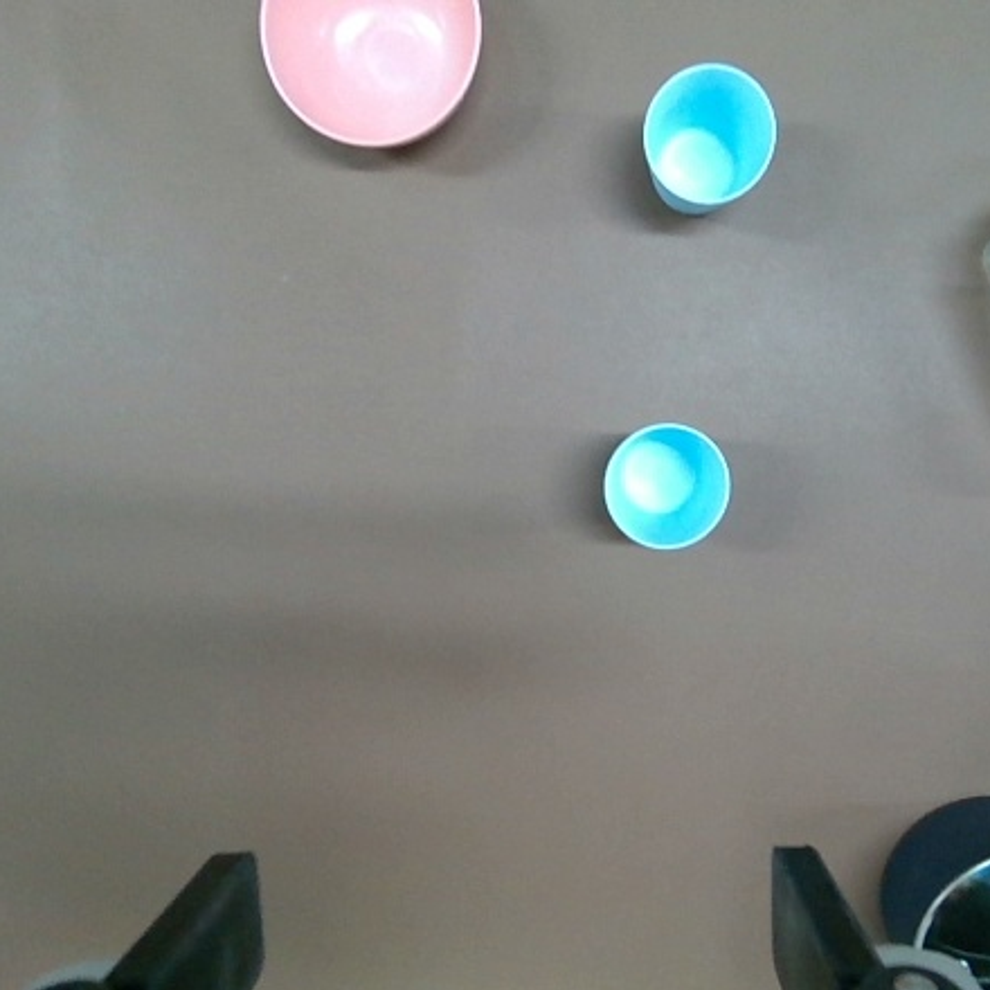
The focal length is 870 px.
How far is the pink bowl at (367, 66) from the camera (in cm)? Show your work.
Real size ≈ 12.7 cm
Edges: (268, 74), (473, 74)
Size in the image = 473 - 268 = 205 px
Distance from the camera = focal length * real size / size in the image = 870 * 12.7 / 205 = 53.9 cm
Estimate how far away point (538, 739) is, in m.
0.651
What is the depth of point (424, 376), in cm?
60.6
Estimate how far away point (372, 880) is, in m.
0.673
